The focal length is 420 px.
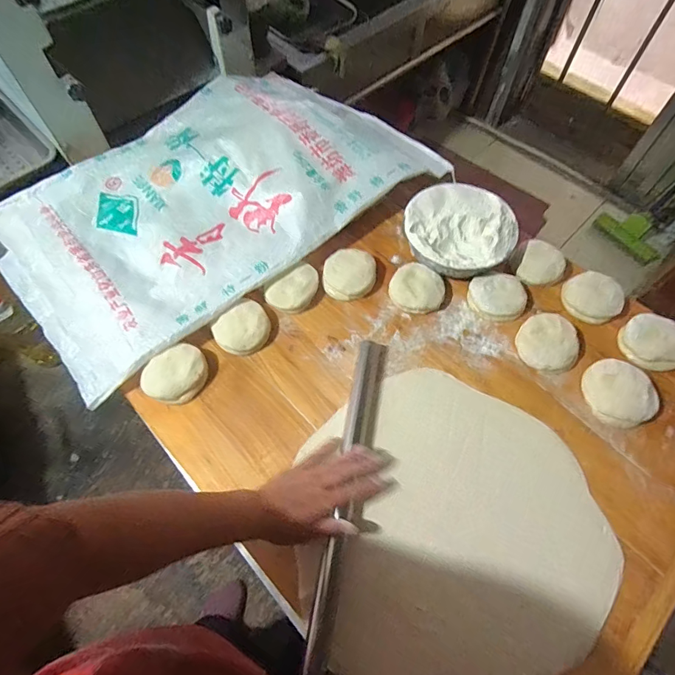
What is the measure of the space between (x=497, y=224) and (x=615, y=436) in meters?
0.398

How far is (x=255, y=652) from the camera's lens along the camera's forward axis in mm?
1209

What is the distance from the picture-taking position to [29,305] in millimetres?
744

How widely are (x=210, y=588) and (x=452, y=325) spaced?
1.121m

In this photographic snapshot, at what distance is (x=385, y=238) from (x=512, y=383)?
1.211 ft

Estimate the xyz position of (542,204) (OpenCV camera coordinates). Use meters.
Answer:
(0.945, -0.614, 1.924)

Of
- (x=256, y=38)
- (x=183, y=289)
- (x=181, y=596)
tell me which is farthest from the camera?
(x=181, y=596)

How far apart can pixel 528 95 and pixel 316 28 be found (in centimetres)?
144.6

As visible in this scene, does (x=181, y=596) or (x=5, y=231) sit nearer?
(x=5, y=231)

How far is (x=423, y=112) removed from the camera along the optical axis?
86.93 inches

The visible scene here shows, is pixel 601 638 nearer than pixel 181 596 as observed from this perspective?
Yes

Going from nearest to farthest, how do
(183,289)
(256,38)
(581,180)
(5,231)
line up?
(183,289) → (5,231) → (256,38) → (581,180)

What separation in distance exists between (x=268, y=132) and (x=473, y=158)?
65.18 inches

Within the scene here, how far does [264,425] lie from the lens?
65.7 cm

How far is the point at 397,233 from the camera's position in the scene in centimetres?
83.9

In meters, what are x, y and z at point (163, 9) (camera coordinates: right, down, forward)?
(-0.369, -0.697, 0.885)

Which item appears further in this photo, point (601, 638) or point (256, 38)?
point (256, 38)

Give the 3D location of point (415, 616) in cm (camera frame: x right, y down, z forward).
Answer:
(10.2, 36.2, 54.1)

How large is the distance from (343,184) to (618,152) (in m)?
2.149

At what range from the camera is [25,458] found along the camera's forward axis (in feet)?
4.440

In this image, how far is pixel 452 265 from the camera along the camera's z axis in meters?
0.714

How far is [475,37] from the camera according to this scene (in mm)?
1863

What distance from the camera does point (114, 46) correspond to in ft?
2.808
